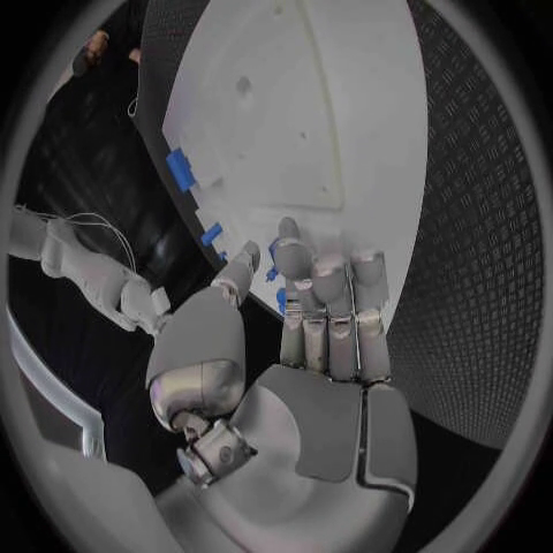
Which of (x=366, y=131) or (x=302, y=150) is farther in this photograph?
(x=302, y=150)

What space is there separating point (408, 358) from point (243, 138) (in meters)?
0.25

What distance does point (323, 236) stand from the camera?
4.66 inches

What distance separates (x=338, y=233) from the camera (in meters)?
0.11

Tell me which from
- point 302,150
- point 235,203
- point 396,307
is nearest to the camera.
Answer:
point 302,150

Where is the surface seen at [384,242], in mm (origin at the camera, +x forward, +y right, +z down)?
(93, 71, -19)

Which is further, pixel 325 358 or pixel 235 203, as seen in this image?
pixel 235 203

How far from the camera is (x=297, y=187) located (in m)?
0.11

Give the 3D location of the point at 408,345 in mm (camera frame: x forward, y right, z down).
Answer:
(129, 137, 58)

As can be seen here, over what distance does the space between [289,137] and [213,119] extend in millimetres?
100

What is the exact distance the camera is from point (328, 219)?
0.376 ft

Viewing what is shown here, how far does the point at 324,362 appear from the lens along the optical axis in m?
0.09

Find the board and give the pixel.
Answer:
(346,104)

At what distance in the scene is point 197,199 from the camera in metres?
0.29

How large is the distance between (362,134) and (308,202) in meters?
0.05

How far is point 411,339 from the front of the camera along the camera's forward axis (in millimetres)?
122

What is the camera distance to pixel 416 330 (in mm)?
112

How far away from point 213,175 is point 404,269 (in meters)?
0.21
